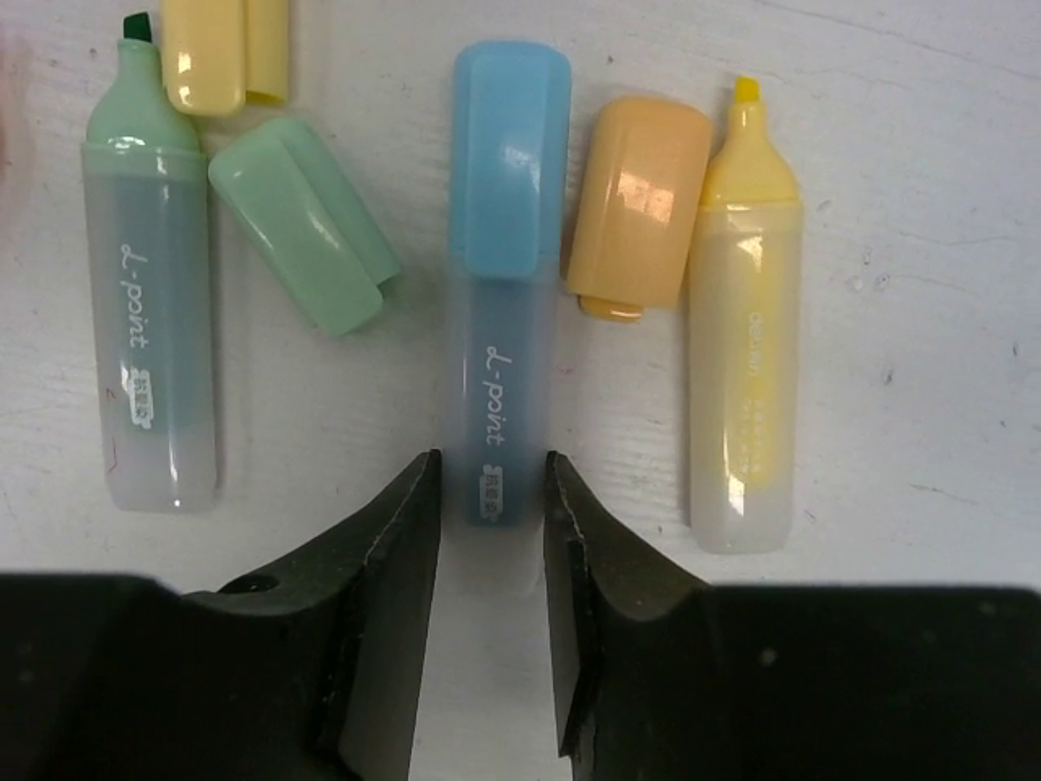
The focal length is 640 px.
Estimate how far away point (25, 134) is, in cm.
13.6
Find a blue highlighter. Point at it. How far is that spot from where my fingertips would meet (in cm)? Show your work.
Where the fingertips would meet: pixel (493, 471), depth ≈ 14.9 cm
Blue highlighter: pixel (511, 117), depth ≈ 11.9 cm
Ahead = object depth - fingertip depth = 11.9 - 14.9 = -3.0 cm
Right of the fingertips ≈ 0.5 cm
Down from the fingertips ≈ -6.9 cm
Total distance = sqrt(ahead^2 + right^2 + down^2) = sqrt((-3.0)^2 + 0.5^2 + (-6.9)^2) = 7.5 cm
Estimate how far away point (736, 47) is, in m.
0.135
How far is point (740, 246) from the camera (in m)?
0.131
